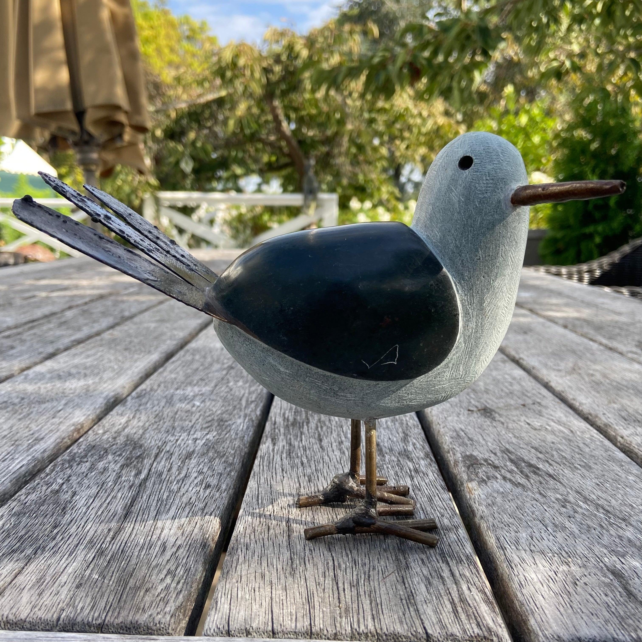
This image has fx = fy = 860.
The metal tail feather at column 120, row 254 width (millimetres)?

13 mm

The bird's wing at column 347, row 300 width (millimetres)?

57 mm

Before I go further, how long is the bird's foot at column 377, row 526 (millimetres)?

53 mm

